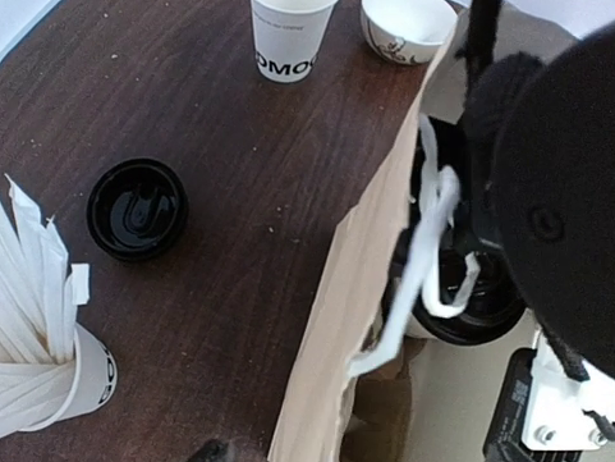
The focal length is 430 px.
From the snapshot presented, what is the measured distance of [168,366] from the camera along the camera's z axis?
0.331m

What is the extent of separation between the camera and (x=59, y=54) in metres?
0.446

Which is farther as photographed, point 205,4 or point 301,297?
point 205,4

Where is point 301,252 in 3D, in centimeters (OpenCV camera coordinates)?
(-0.6, 1.9, 38.1)

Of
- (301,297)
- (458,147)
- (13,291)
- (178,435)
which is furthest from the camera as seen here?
(301,297)

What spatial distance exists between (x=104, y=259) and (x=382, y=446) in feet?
0.948

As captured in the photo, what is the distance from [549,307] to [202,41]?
1.639 ft

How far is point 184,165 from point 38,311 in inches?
8.27

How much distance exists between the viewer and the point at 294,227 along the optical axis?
1.280ft

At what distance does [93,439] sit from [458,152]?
0.341 metres

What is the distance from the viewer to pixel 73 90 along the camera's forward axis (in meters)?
0.427

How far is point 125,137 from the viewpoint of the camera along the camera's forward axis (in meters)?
0.409

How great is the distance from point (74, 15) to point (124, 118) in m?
0.215

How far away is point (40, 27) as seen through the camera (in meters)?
0.464

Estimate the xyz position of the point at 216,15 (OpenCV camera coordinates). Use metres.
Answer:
(-0.119, -0.268, 0.489)

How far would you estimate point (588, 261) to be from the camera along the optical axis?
0.051 meters

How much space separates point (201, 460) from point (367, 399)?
277 millimetres

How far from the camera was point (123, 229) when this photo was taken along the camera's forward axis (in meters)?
0.358

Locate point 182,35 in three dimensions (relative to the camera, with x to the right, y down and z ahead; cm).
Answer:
(-15.5, -23.4, 47.1)

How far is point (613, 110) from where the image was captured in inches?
1.53

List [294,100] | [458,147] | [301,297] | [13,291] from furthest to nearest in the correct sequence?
[294,100]
[301,297]
[13,291]
[458,147]

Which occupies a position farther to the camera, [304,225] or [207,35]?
[207,35]

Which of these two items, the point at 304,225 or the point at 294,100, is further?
the point at 294,100
